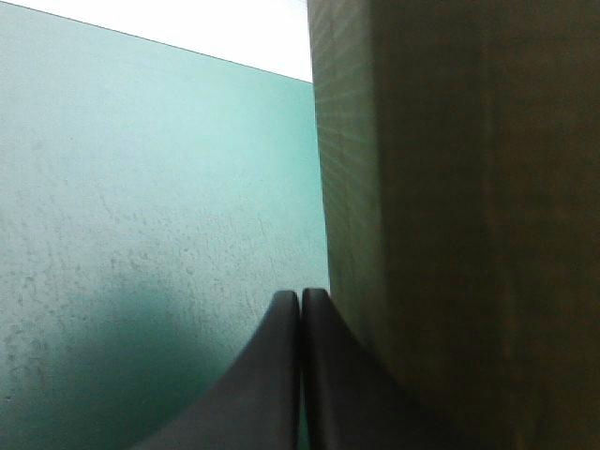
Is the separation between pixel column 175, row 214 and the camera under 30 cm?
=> no
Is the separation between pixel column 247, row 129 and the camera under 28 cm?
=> no
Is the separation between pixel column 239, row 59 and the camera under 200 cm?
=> yes
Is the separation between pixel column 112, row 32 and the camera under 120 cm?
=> yes
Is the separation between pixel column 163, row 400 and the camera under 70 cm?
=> yes
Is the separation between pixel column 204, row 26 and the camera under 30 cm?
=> no
